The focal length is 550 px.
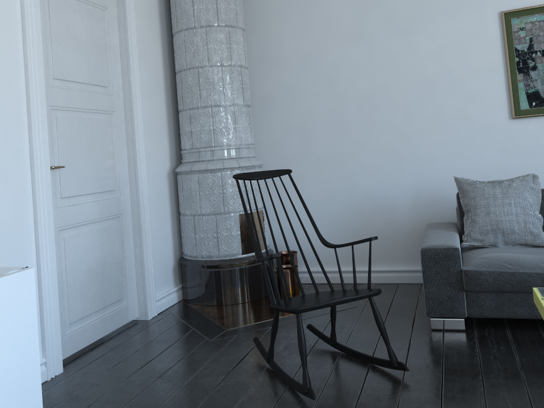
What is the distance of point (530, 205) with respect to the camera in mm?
3629

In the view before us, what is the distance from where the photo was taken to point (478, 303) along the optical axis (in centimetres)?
327

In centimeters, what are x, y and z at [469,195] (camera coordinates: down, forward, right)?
(-6, 376, 132)

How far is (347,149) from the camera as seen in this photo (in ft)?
14.9

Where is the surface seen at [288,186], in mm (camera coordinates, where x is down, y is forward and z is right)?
(-153, 4742, 136)

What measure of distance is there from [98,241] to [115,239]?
19 centimetres

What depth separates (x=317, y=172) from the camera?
15.3ft

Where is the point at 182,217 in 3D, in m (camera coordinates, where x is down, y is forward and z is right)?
(0.11, 4.43, -0.71)

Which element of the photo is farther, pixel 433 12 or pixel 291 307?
pixel 433 12

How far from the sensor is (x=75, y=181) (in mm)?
3402

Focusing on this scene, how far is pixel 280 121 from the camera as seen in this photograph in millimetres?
4697

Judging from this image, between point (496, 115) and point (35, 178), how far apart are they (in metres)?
3.26

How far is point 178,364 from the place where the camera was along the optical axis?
3.14 m

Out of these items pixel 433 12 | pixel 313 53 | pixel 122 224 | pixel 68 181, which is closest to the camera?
pixel 68 181

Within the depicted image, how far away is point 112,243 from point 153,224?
0.48 m

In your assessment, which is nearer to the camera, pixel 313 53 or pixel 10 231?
pixel 10 231

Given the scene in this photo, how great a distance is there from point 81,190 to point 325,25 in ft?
7.85

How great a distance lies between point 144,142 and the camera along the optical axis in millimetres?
4031

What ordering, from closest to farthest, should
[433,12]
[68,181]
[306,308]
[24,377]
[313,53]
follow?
[24,377], [306,308], [68,181], [433,12], [313,53]

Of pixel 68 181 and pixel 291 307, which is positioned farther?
pixel 68 181

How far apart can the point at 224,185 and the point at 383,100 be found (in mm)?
1448

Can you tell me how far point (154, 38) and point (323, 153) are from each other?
5.49ft

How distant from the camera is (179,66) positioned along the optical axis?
4299 millimetres
